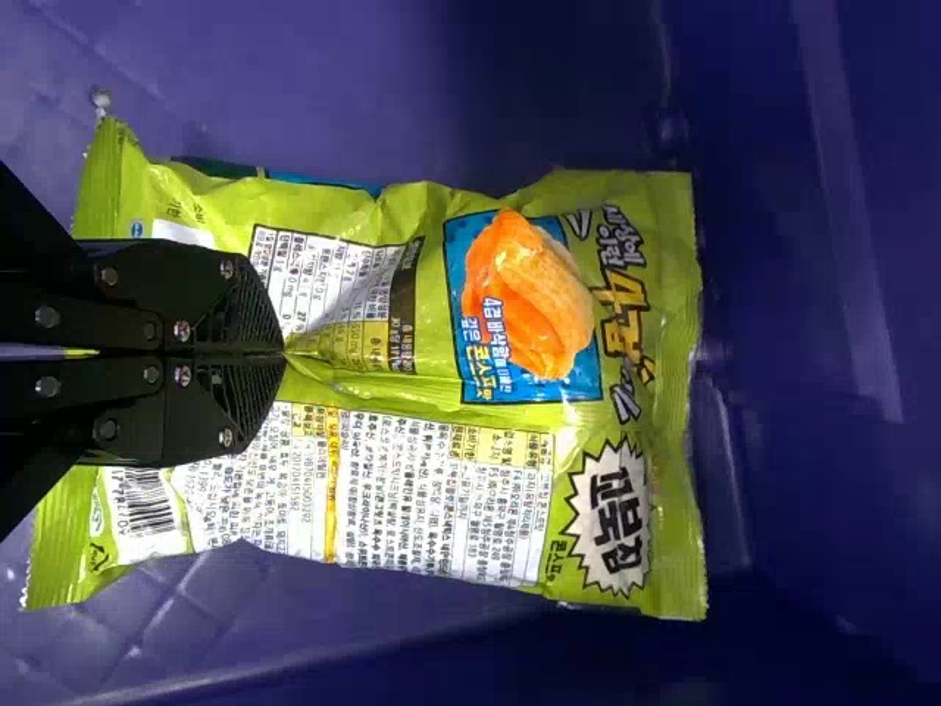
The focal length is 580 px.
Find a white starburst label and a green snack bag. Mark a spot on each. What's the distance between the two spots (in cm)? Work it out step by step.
White starburst label: at (609, 500), depth ~ 19.1 cm
Green snack bag: at (475, 422), depth ~ 18.5 cm
Difference across the image ~ 5.2 cm
Depth difference = 19.1 - 18.5 = 0.6 cm
Straight-line distance = sqrt(difference across the image**2 + depth difference**2) = sqrt(5.2**2 + 0.6**2) = 5.2 cm
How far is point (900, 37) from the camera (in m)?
0.149
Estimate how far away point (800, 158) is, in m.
0.186
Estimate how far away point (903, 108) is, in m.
0.151
